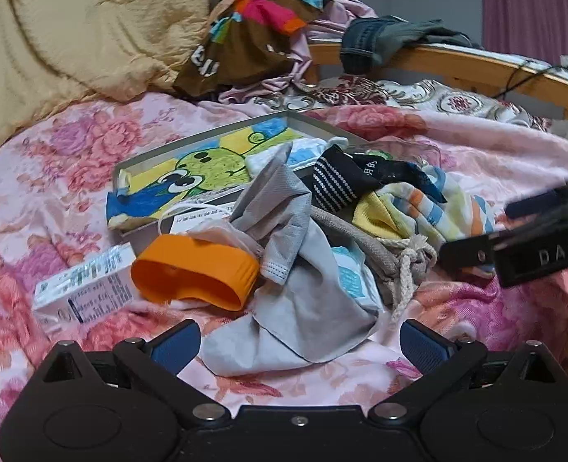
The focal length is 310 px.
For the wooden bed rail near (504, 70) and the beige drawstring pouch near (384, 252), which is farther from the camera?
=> The wooden bed rail
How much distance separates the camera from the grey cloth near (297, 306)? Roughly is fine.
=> 17 cm
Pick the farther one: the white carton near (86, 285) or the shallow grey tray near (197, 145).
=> The shallow grey tray
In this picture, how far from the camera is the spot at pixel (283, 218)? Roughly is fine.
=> 20 cm
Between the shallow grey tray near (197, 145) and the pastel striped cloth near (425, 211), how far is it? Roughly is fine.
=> 44 cm
